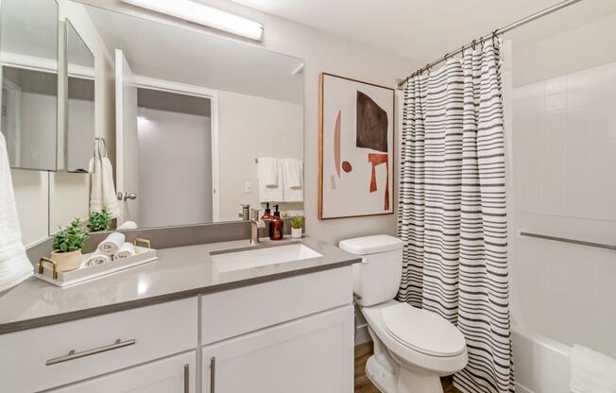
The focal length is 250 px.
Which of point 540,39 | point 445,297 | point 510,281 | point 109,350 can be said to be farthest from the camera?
point 540,39

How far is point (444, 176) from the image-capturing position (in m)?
1.55

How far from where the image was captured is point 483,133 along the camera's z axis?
4.43 feet

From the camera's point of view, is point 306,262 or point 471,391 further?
point 471,391

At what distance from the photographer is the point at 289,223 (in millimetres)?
1606

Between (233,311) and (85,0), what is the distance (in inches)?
60.0

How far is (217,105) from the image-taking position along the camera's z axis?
55.3 inches

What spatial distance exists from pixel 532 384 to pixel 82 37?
2.72 meters

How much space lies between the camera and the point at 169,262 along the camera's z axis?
108 cm

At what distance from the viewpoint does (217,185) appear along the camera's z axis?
142cm

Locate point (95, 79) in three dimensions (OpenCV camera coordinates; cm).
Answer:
(-98, -54, 115)

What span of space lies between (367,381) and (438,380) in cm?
44

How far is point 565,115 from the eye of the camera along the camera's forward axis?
1731 mm

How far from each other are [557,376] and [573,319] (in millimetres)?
701

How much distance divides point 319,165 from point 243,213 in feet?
1.93

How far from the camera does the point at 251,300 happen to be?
941mm

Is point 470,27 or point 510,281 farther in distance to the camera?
point 470,27

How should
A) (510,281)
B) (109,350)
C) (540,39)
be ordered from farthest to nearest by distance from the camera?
1. (540,39)
2. (510,281)
3. (109,350)

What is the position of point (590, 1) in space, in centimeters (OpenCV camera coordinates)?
(162, -112, 144)

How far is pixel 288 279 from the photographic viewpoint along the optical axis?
3.32 ft

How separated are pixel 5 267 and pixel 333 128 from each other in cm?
157

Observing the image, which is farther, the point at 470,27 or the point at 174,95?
the point at 470,27

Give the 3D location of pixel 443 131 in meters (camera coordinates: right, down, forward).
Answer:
(0.87, -0.42, 1.61)
